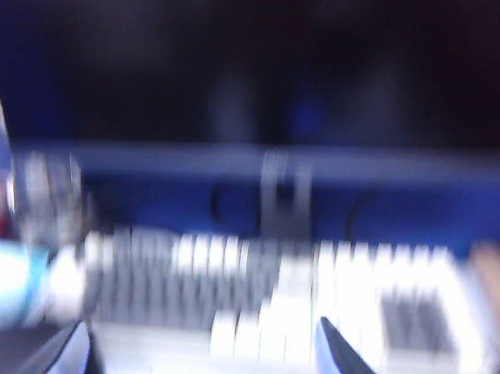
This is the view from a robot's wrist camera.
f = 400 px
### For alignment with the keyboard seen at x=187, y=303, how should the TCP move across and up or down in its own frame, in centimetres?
left: 5 cm, down: 25 cm

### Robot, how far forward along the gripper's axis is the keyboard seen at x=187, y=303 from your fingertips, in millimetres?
210 mm

